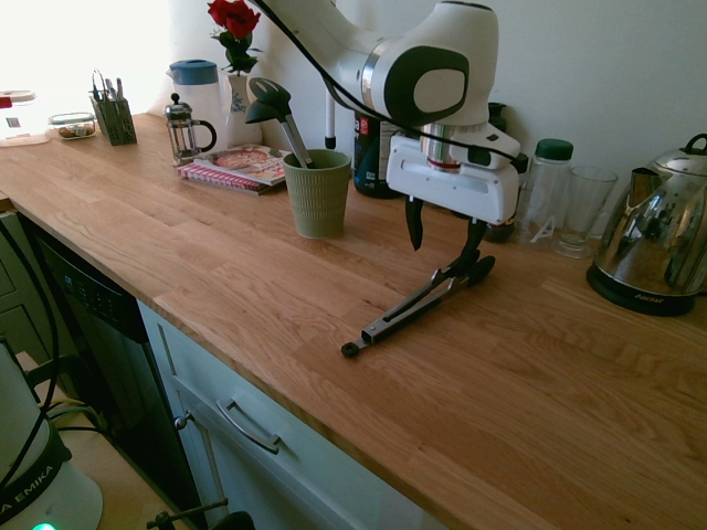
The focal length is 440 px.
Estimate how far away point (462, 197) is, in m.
0.595
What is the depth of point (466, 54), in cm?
49.0
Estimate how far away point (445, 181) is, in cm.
60.3
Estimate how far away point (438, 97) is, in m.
0.479
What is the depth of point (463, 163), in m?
0.562
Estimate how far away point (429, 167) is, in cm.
61.6
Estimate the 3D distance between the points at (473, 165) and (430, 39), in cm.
16.0
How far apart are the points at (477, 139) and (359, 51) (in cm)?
17.7
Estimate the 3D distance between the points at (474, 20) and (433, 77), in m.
0.086
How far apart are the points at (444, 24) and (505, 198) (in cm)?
21.3
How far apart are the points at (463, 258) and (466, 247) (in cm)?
2.0
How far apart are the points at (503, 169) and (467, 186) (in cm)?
5.4
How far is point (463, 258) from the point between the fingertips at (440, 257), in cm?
5.2
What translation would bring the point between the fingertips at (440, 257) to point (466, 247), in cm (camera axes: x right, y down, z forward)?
2.7, -1.4, -5.7
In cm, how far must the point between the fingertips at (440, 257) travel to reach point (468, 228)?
8.8
